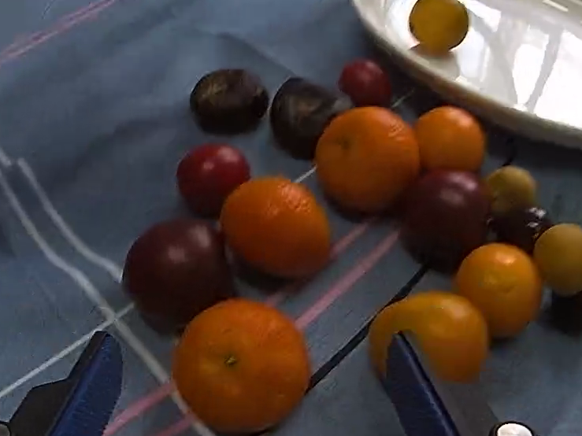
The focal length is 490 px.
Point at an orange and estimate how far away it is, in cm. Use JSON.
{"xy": [242, 359], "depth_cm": 14.1}
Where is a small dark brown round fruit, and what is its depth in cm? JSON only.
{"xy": [228, 99], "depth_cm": 24.5}
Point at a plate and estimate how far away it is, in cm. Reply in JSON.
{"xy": [543, 46], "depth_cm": 29.4}
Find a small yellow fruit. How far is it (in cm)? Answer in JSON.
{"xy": [439, 18], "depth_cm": 25.6}
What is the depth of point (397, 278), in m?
0.192
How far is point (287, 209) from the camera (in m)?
0.173
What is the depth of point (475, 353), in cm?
13.9
